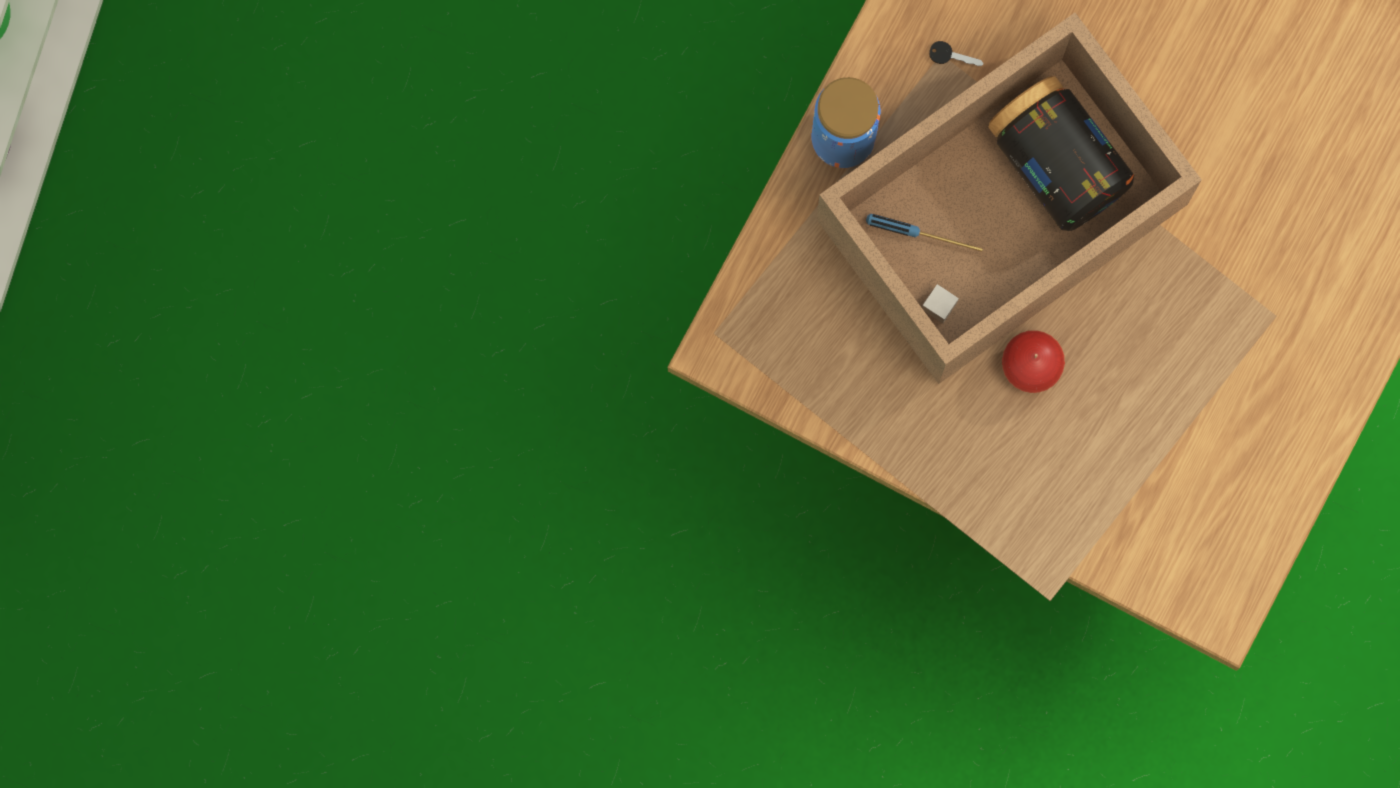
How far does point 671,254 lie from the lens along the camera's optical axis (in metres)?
5.078

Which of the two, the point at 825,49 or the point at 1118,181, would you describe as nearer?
the point at 1118,181

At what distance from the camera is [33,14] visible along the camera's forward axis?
15.962 ft

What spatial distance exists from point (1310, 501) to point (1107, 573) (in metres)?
0.208

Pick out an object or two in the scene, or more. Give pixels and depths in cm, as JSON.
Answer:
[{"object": "cube", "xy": [940, 303], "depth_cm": 423.8}, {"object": "jar", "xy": [1061, 153], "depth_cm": 419.7}]

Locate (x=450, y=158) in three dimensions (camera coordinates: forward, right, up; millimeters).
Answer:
(5095, -288, 272)

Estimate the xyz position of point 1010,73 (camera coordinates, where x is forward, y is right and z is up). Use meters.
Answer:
(4.178, 0.294, 0.303)

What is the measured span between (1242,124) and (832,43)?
91.4cm

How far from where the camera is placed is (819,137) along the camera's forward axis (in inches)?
165.56

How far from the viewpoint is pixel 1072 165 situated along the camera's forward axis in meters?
4.195

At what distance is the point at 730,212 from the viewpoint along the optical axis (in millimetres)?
5085

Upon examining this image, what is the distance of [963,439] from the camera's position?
424.6 centimetres

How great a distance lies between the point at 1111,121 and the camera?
4279 millimetres

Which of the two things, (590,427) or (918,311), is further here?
(590,427)

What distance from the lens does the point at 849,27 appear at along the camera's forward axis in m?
5.119

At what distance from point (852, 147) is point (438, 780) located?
113.0 centimetres

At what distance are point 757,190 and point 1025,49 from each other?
94.4 cm

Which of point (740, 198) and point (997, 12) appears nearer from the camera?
point (997, 12)
